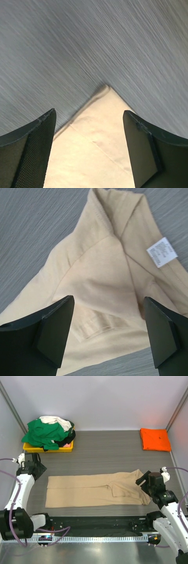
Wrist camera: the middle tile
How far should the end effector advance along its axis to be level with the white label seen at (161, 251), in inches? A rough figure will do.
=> 3 in forward.
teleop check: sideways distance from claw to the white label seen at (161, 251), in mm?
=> 71 mm to the right, roughly.
